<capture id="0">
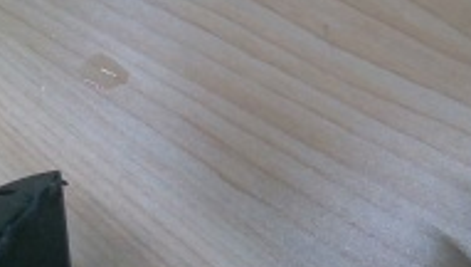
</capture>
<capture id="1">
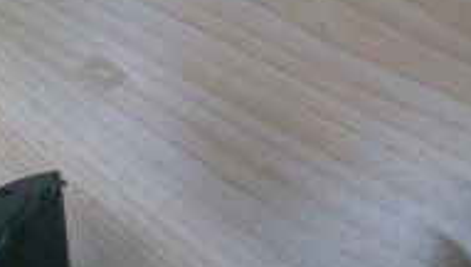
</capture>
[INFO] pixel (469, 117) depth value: 0.120 m
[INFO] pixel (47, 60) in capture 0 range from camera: 0.128 m
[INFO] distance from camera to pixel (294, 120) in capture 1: 0.120 m
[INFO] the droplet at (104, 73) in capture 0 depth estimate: 0.126 m
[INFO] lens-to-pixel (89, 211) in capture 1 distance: 0.107 m
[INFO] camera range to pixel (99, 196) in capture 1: 0.109 m
